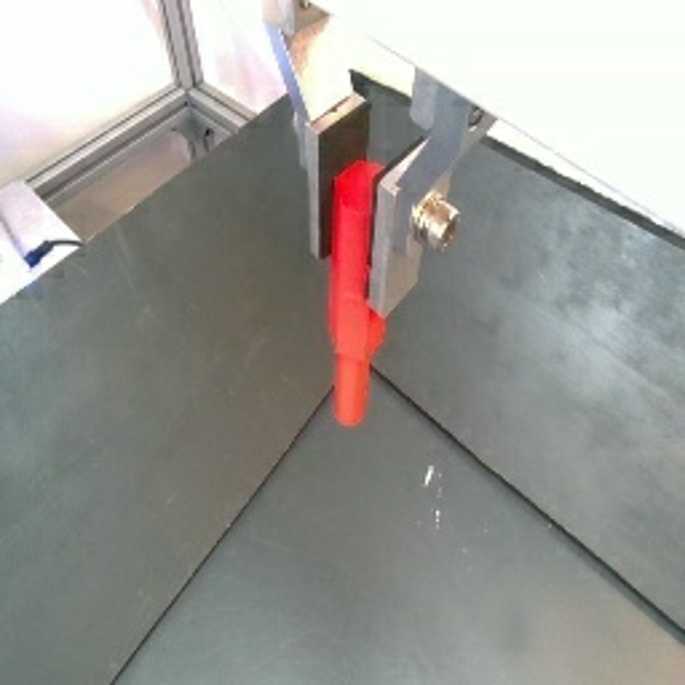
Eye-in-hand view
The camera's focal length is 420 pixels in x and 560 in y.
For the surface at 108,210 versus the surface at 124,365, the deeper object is the surface at 108,210.
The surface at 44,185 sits 61.2 centimeters from the camera.
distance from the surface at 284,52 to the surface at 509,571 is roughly 35.8 centimeters
